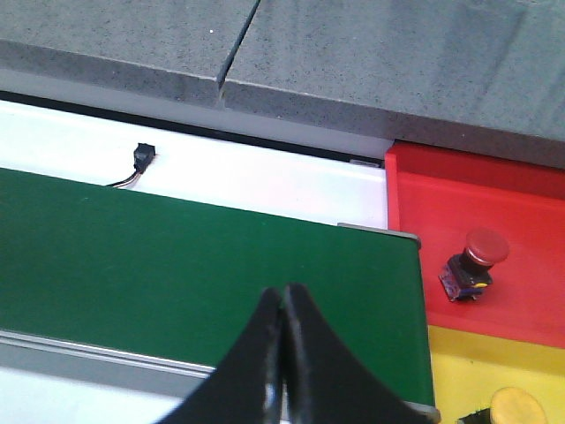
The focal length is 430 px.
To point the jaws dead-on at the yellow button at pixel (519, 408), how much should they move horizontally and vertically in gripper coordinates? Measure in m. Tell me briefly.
Go 0.159 meters to the right and 0.164 meters down.

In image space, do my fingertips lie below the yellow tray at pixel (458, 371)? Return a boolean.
False.

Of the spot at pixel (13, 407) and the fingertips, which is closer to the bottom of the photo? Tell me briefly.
The spot at pixel (13, 407) is nearer the bottom of the photo than the fingertips.

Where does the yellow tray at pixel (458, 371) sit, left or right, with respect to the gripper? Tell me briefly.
Going by the photo, right.

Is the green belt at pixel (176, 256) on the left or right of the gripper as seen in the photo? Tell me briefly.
The answer is left.

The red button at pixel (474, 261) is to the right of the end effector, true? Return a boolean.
True

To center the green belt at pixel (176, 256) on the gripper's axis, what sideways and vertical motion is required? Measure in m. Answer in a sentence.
It's 0.090 meters to the left and 0.098 meters down in the gripper's frame.

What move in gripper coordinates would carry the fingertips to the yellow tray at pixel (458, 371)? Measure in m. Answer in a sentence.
Go 0.155 meters to the right, 0.208 meters down and 0.217 meters forward.

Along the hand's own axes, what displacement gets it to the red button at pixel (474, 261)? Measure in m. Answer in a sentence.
It's 0.173 meters to the right, 0.121 meters down and 0.260 meters forward in the gripper's frame.

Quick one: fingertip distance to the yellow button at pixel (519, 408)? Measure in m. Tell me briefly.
0.264 meters away.

